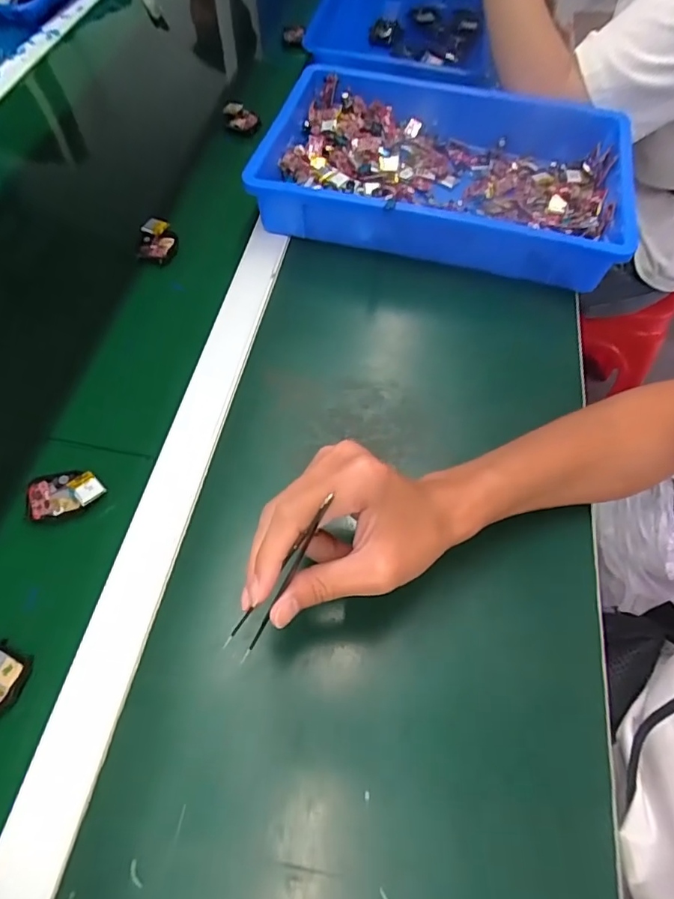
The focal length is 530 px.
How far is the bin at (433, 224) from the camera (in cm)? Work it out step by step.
Opposite edges: (252, 155), (637, 227)
Real size ≈ 42.8 cm
Size in pixels = √((637 - 252)² + (227 - 155)²) = 392 px
Depth = focal length · real size / size in pixels = 530 · 42.8 / 392 = 57.9 cm
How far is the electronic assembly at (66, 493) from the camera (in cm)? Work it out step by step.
Opposite edges: (26, 505), (106, 489)
Real size ≈ 6.2 cm
Size in pixels = √((106 - 26)² + (505 - 489)²) = 82 px
Depth = focal length · real size / size in pixels = 530 · 6.2 / 82 = 40.1 cm
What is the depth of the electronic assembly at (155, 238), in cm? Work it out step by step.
Opposite edges: (158, 218), (158, 264)
Real size ≈ 4.8 cm
Size in pixels = 264 - 218 = 46 px
Depth = focal length · real size / size in pixels = 530 · 4.8 / 46 = 55.3 cm
